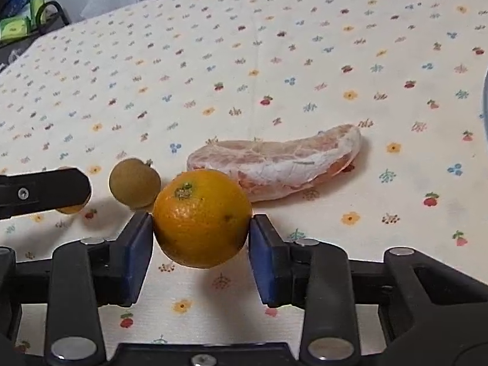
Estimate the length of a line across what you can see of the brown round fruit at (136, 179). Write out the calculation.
Physical size ≈ 2.4 cm
Endpoints: (123, 204), (145, 163)
Size in the image = √((145 − 123)² + (204 − 163)²) = 47 px
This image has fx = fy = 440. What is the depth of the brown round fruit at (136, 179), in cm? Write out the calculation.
Distance = focal length × physical size ÷ size in the image = 440 × 2.4 ÷ 47 = 22.5 cm
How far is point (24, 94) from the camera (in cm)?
41.5
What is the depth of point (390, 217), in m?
0.171
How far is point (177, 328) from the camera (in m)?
0.163
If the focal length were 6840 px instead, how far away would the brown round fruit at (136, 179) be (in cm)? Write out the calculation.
Distance = focal length × physical size ÷ size in the image = 6840 × 2.4 ÷ 47 = 349.3 cm
